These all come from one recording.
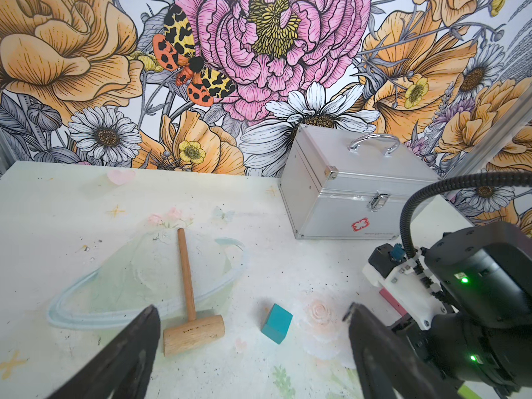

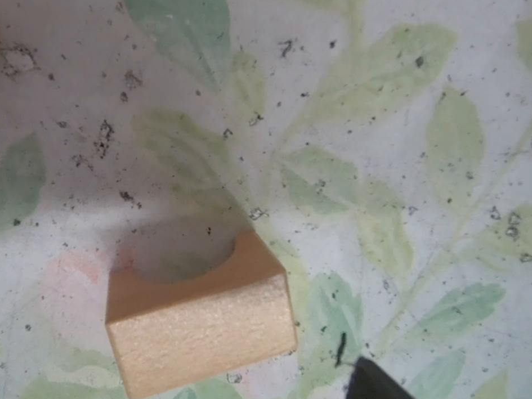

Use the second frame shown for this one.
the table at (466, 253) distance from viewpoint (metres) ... 0.19
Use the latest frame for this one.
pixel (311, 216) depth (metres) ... 0.16
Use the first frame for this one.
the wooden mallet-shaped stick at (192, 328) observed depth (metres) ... 0.28
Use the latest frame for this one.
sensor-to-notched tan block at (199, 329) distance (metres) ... 0.12
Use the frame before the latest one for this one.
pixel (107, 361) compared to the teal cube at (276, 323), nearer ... pixel (107, 361)
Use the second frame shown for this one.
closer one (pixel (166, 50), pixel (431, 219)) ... pixel (166, 50)
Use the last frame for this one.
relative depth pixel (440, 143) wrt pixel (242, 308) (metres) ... 0.05
